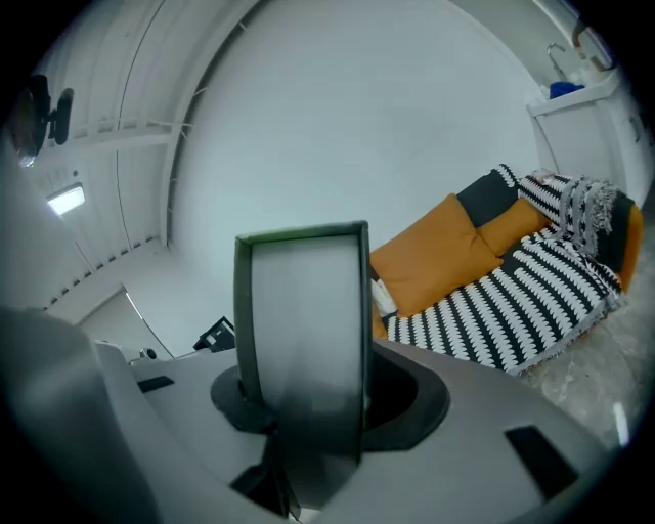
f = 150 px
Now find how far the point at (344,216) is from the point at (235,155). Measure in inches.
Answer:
37.7in
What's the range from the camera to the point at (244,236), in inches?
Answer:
3.0in
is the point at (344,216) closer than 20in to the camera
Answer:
no
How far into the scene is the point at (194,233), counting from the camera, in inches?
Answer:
59.2in
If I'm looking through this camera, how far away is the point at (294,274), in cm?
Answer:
7.9cm
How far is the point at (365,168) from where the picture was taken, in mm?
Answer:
731mm
